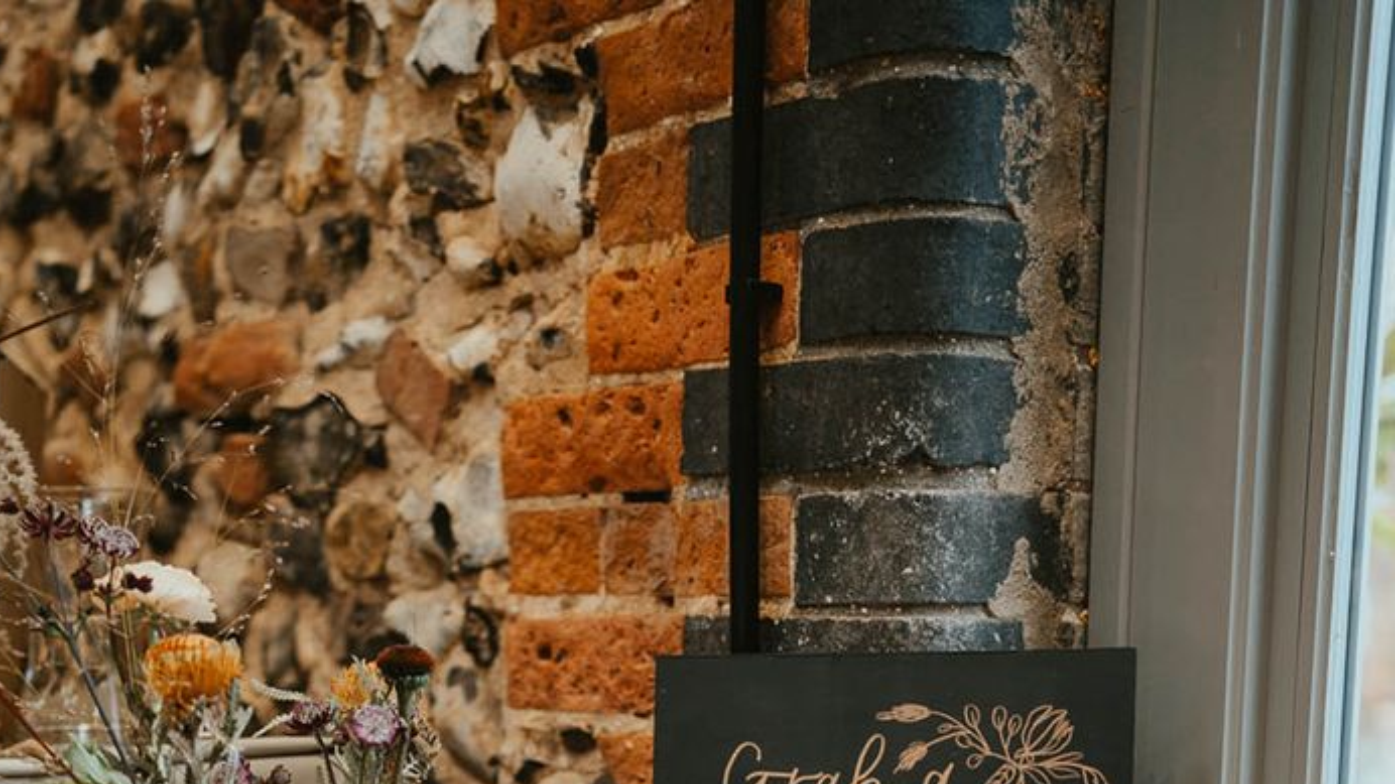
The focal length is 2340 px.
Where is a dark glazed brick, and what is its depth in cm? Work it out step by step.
Pixel: (859, 414)
Endpoints: (686, 426), (1012, 402)
Size in the image = sqrt((1012 - 686)^2 + (426 - 402)^2) = 327 px
Physical size ≈ 18.4 cm
Depth = focal length * physical size / size in the image = 2340 * 18.4 / 327 = 131.7 cm
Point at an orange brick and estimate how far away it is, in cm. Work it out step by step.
Pixel: (682, 309)
Endpoints: (589, 335), (797, 277)
Size in the image = sqrt((797 - 589)^2 + (335 - 277)^2) = 216 px
Physical size ≈ 13.0 cm
Depth = focal length * physical size / size in the image = 2340 * 13.0 / 216 = 140.8 cm
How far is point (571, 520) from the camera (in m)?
1.491
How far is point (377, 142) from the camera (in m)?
1.616
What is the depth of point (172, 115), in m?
1.790
